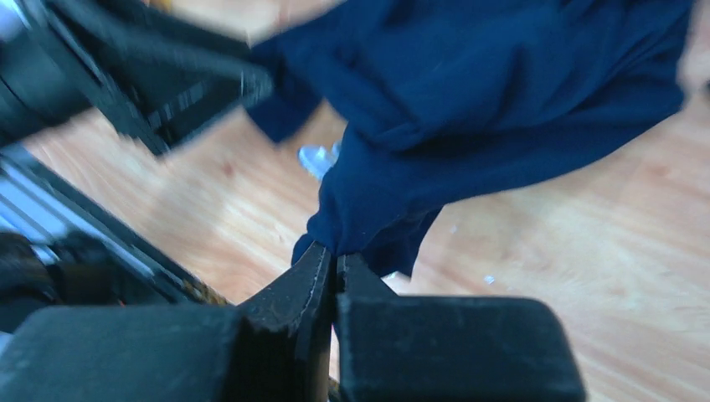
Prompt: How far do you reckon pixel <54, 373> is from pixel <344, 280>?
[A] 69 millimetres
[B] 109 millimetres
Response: A

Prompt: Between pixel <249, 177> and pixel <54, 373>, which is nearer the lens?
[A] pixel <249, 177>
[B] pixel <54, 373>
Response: B

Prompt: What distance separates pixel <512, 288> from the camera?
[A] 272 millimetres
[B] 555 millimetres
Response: A

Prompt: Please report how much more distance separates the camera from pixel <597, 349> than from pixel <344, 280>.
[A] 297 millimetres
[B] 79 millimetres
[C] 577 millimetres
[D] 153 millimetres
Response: D

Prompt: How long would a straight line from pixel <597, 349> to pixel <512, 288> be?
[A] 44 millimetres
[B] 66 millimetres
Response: B

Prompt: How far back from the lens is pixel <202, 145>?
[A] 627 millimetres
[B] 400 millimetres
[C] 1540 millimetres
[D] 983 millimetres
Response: B

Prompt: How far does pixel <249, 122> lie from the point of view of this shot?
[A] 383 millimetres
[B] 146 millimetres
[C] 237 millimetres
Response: A

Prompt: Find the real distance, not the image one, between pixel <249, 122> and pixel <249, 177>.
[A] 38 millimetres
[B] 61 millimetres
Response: B

